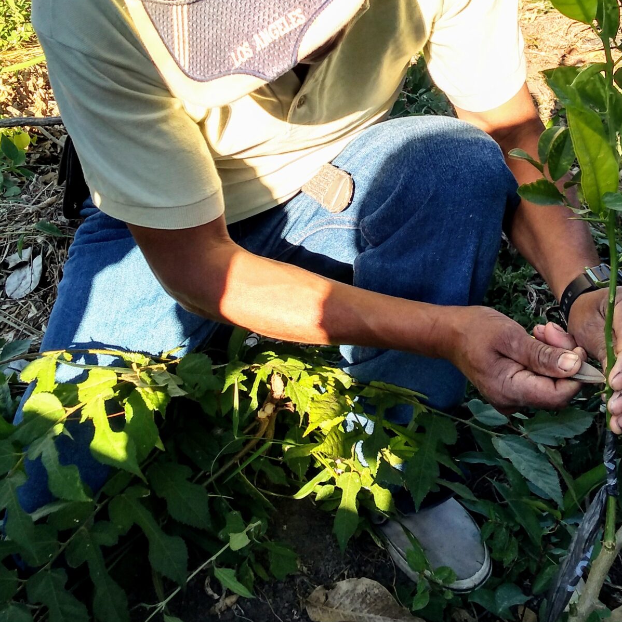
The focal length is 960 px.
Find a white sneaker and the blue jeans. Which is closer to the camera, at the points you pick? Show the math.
White sneaker: at (441, 544), depth ≈ 83.3 cm
Blue jeans: at (358, 245), depth ≈ 92.3 cm
Comparison: 83.3 < 92.3
Closer: white sneaker
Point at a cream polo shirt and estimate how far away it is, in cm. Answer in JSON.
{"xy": [336, 93], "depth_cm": 88.8}
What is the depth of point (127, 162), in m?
0.755
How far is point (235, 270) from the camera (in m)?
0.789
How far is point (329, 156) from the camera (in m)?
0.945
